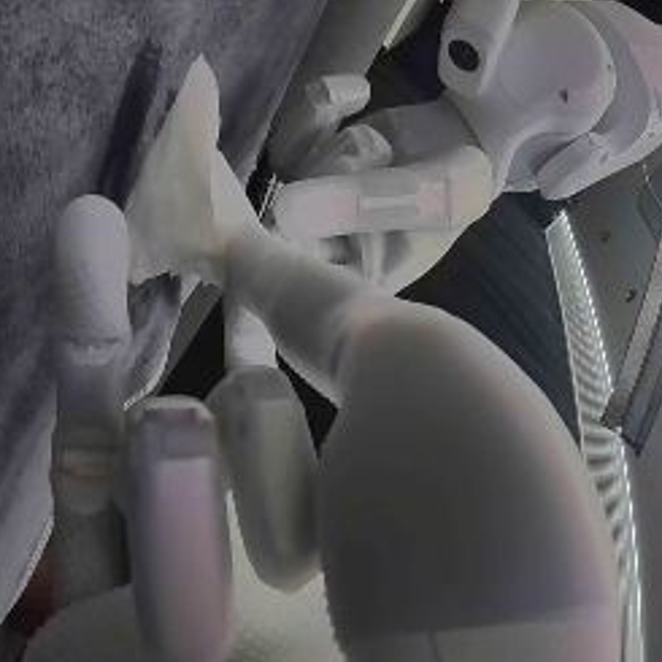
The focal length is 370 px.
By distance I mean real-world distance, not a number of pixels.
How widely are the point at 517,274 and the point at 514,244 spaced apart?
21.0cm

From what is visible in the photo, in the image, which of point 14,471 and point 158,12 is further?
point 14,471

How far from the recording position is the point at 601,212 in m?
1.772

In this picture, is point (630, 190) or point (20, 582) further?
point (630, 190)

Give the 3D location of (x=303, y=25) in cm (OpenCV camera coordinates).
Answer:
(-1.5, -15.1, 19.6)

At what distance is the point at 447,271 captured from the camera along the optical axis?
1398 millimetres

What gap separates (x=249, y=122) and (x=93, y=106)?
139 mm

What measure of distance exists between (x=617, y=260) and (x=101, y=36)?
2136 mm

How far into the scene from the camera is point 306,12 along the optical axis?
0.612ft

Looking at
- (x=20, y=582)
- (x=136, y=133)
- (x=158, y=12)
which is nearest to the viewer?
(x=158, y=12)

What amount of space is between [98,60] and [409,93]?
6.998 feet

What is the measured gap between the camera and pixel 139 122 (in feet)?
0.363

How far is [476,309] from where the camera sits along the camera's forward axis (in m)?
1.389

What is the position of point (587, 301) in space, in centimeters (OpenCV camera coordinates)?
(133.2, -14.6, 162.4)

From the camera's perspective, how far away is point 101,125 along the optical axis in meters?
0.093

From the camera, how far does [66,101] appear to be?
0.073m

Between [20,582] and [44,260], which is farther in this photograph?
[20,582]

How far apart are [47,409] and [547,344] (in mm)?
1812

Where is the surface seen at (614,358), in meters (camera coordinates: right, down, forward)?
(1.285, 0.073, 1.358)

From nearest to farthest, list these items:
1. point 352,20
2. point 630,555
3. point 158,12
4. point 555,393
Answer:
point 158,12 → point 352,20 → point 630,555 → point 555,393

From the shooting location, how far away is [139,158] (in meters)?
0.124

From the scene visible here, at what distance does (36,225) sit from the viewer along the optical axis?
8.5 centimetres

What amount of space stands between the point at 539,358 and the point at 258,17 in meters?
1.633
